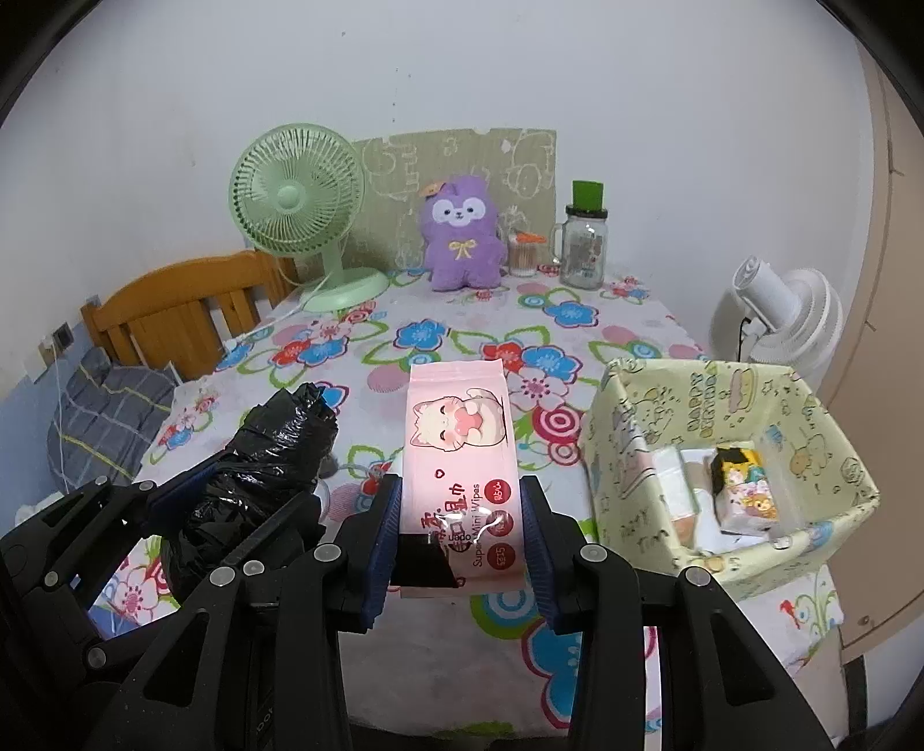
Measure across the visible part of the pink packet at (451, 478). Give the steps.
Real size ≈ 3.8 cm
Edge pixels: (403, 480), (517, 476)
Size in pixels = √((517 - 403)² + (480 - 476)²) = 114 px
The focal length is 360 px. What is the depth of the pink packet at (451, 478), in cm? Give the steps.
Distance = focal length × real size / size in pixels = 360 × 3.8 / 114 = 12.0 cm
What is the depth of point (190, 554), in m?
0.086
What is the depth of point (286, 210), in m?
0.413
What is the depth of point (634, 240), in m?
0.627
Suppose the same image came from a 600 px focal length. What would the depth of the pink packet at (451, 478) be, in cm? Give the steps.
Distance = focal length × real size / size in pixels = 600 × 3.8 / 114 = 20.0 cm
